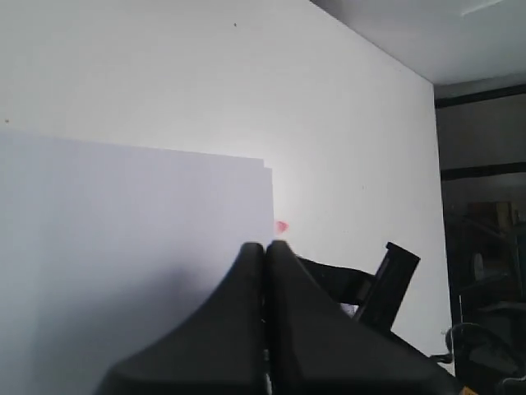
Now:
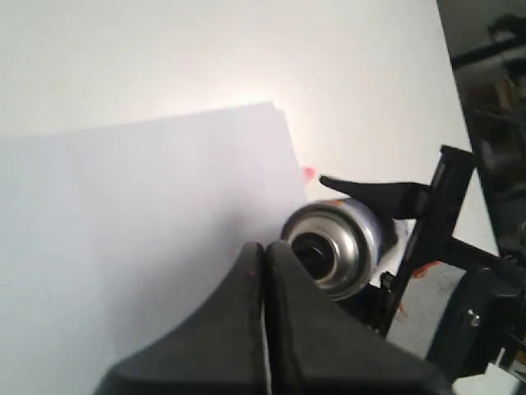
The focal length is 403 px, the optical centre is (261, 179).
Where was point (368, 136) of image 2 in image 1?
[345, 212]
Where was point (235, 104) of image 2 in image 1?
[229, 153]
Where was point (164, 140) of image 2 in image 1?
[160, 167]
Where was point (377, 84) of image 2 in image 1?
[364, 169]
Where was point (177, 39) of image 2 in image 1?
[193, 91]
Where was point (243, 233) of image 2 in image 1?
[208, 265]
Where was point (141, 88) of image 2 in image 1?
[153, 122]
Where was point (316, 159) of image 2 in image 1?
[291, 219]
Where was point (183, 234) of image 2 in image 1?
[154, 251]
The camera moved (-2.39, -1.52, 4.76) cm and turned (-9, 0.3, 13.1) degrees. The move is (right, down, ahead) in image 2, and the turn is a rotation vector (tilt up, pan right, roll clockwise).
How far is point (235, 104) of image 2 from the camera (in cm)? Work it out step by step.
In image 1: (229, 153)
Lens distortion: small
Corrected for the turn = (229, 153) rotated by (9, -0.3, -13.1) degrees = (214, 97)
Shift in x = 214 - 235 = -21 px
Pixels from centre = 214 - 261 = -47 px
Depth = (focal length * move right - pixels from centre * move ahead) / shift = (403 * (-2.39) - (-47) * 4.76) / (-21) = (-963.17 - (-223.72)) / (-21) = -739.45 / (-21) = 35.2 cm
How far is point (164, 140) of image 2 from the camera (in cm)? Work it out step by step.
In image 1: (160, 167)
Lens distortion: small
Corrected for the turn = (160, 167) rotated by (9, -0.3, -13.1) degrees = (149, 127)
Shift in x = 149 - 164 = -15 px
Pixels from centre = 149 - 261 = -112 px
Depth = (focal length * move right - pixels from centre * move ahead) / shift = (403 * (-2.39) - (-112) * 4.76) / (-15) = (-963.17 - (-533.12)) / (-15) = -430.05 / (-15) = 28.7 cm
